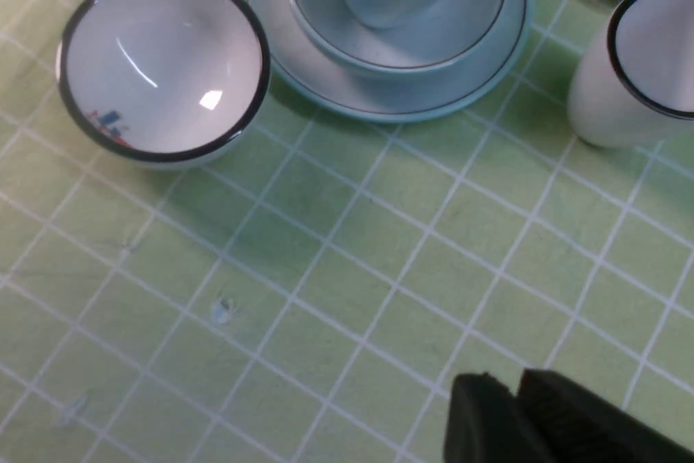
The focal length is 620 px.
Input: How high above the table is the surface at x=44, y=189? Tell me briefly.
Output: It's 0.0 cm up.
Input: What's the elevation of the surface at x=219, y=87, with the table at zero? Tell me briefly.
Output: Its height is 3.1 cm.
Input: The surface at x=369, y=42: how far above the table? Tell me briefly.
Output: Its height is 3.5 cm.
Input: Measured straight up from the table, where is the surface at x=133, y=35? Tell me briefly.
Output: Its height is 3.6 cm.
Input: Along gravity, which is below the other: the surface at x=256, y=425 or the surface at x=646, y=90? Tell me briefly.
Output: It's the surface at x=256, y=425.
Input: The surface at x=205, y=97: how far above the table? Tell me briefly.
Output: It's 2.7 cm up.
